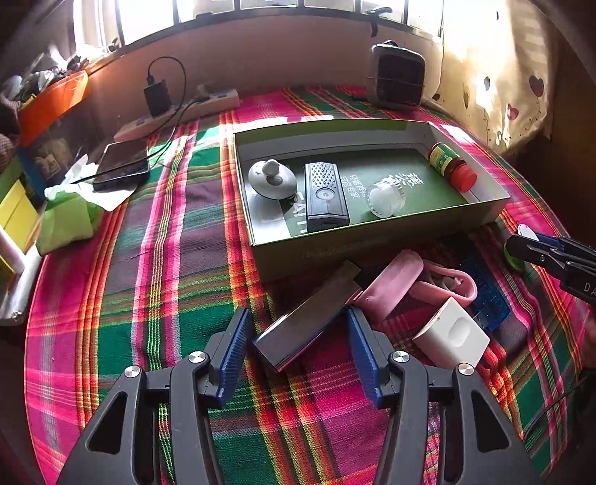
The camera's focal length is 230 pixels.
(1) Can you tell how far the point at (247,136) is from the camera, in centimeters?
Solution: 20.0 centimeters
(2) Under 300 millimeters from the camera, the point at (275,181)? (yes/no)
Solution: Yes
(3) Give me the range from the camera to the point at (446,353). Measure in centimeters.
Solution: 9.3 centimeters
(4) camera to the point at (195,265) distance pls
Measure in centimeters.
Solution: 14.8 centimeters
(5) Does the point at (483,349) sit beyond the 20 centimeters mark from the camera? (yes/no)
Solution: No
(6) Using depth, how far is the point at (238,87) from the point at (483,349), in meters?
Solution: 0.597 meters
